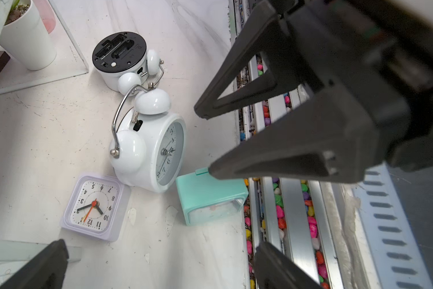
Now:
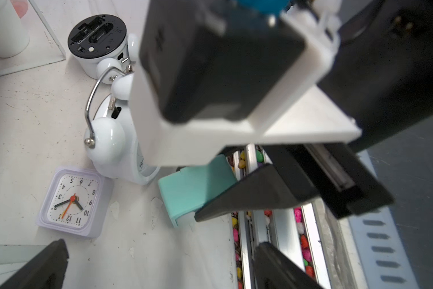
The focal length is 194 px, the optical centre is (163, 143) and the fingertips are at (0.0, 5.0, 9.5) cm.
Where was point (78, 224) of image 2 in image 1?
[99, 227]
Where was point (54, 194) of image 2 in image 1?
[77, 199]
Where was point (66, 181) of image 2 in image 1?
[88, 187]
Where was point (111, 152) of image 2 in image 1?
[133, 162]
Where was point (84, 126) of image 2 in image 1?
[108, 136]
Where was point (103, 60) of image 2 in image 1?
[124, 74]
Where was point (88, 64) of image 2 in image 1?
[109, 77]
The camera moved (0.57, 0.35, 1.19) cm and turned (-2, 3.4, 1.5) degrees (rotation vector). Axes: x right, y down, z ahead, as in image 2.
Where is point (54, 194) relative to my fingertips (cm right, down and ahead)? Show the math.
In image 1: (77, 199)
Lens distortion: small
With the camera's turn undone = (77, 199) rotated by (2, -3.4, -1.5) degrees = (65, 196)
Shift in x = 65 - 54 = 11 px
Pixels from centre = 65 - 163 = -98 px
Depth = (focal length · move right - pixels from centre · move ahead) / shift = (194 · 0.57 - (-98) · 1.19) / 11 = (110.58 - (-116.62)) / 11 = 227.2 / 11 = 20.7 cm
Right of the camera ≈ -11.6 cm
Down from the camera ≈ 5.1 cm
From the fingertips = (right, down, depth) - fingertips = (-11.6, 5.1, 20.7) - (0.0, 5.0, 9.5) = (-11.6, 0.1, 11.2) cm
Between the fingers? no
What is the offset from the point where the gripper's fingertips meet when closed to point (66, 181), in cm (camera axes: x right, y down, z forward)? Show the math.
In image 1: (88, 187)
Lens distortion: small
With the camera's turn undone = (88, 187) rotated by (2, -3.4, -1.5) degrees = (76, 183)
Shift in x = 76 - 66 = 10 px
Pixels from centre = 76 - 163 = -87 px
Depth = (focal length · move right - pixels from centre · move ahead) / shift = (194 · 0.57 - (-87) · 1.19) / 10 = (110.58 - (-103.53)) / 10 = 214.11 / 10 = 21.4 cm
Right of the camera ≈ -10.7 cm
Down from the camera ≈ 4.0 cm
From the fingertips = (right, down, depth) - fingertips = (-10.7, 4.0, 21.4) - (0.0, 5.0, 9.5) = (-10.7, -1.0, 11.9) cm
Between the fingers? no
